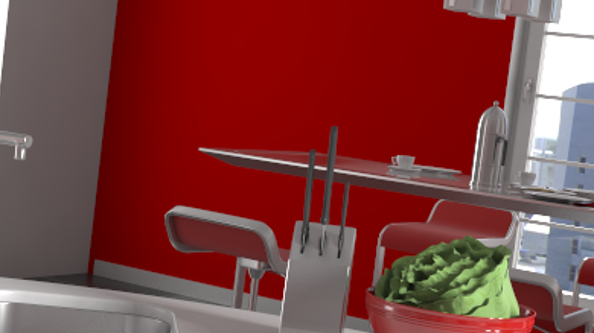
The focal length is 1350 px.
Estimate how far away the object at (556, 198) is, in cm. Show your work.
Edge pixels: (522, 192), (591, 202)
True size ≈ 21.8 cm
Size in the image = √((591 − 522)² + (202 − 192)²) = 70 px
Distance = focal length × true size / size in the image = 1350 × 21.8 / 70 = 420.4 cm
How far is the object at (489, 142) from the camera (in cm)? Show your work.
Edge pixels: (496, 103), (484, 191)
True size ≈ 30.2 cm
Size in the image = √((496 − 484)² + (191 − 103)²) = 89 px
Distance = focal length × true size / size in the image = 1350 × 30.2 / 89 = 458.1 cm
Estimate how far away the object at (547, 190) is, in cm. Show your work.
Edge pixels: (514, 188), (574, 193)
True size ≈ 19.8 cm
Size in the image = √((574 − 514)² + (193 − 188)²) = 60 px
Distance = focal length × true size / size in the image = 1350 × 19.8 / 60 = 445.5 cm
